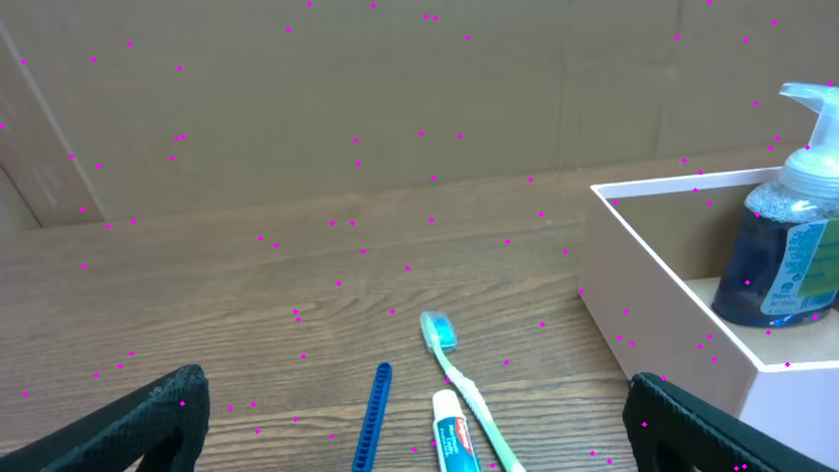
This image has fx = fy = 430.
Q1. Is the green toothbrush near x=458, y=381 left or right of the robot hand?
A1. right

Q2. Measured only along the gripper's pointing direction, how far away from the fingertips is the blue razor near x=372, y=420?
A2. 0.125 metres

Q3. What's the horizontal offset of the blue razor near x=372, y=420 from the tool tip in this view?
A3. 0.032 metres to the left

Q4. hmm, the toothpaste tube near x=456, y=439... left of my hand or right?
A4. right

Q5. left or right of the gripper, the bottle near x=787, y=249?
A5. right

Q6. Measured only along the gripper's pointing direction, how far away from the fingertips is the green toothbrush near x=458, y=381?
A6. 0.148 metres

